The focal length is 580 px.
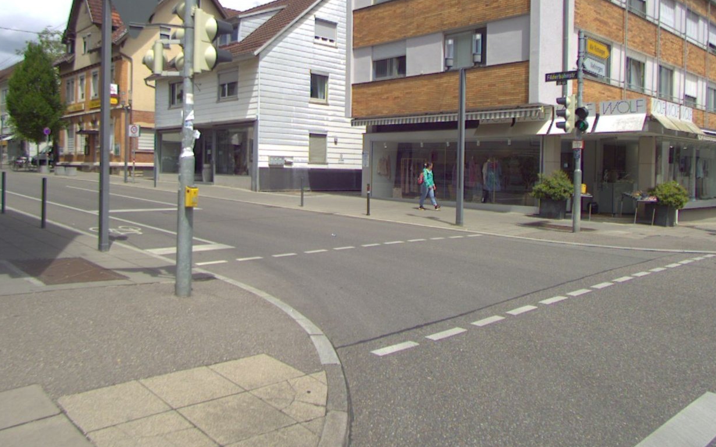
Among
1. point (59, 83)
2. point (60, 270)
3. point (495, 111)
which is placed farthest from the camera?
point (59, 83)

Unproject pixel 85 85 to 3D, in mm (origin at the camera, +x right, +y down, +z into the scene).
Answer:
(-19465, -9477, 39069)

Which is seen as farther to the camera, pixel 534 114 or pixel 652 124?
pixel 534 114

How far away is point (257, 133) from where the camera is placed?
979 inches

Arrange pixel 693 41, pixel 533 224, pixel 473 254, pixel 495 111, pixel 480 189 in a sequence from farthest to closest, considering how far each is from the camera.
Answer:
1. pixel 693 41
2. pixel 480 189
3. pixel 495 111
4. pixel 533 224
5. pixel 473 254

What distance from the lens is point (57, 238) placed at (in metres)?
9.14

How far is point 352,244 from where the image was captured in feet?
34.3

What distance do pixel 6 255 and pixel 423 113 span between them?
15.2 metres

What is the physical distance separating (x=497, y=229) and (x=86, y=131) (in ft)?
107

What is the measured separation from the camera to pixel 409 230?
43.5 ft

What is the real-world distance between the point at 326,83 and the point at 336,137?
259 cm

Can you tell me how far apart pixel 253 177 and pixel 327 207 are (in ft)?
26.3

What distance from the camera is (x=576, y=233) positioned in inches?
523

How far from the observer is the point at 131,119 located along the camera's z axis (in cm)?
3548

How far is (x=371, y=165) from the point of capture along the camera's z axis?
908 inches

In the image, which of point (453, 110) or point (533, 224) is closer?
point (533, 224)

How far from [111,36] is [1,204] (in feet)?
29.0

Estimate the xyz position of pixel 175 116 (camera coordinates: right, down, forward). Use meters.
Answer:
(-9.86, -5.54, 30.04)

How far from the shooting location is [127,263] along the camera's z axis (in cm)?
739

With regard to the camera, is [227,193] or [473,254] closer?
[473,254]

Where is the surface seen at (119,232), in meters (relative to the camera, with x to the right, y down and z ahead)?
(-4.53, 0.17, 10.63)

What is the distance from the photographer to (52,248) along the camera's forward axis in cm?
815

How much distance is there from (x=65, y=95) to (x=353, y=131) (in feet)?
77.8
